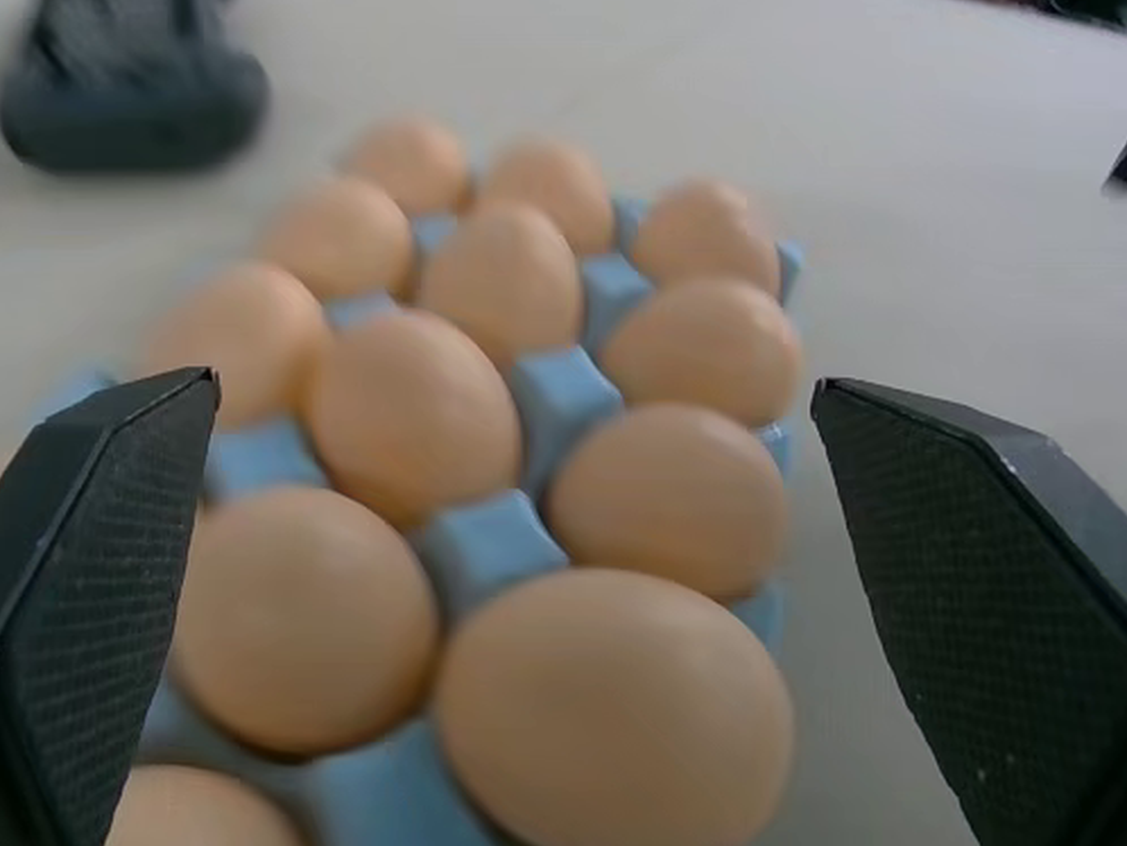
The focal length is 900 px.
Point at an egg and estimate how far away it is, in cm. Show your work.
Location: (616, 718)
Edge pixels: (439, 676), (788, 764)
Apparent size = √((788 − 439)² + (764 − 676)²) = 360 px
Actual size ≈ 5.0 cm
Distance = focal length × actual size ÷ apparent size = 900 × 5.0 ÷ 360 = 12.5 cm
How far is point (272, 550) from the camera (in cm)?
13.8
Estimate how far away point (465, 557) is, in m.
0.15
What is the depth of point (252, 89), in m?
0.33
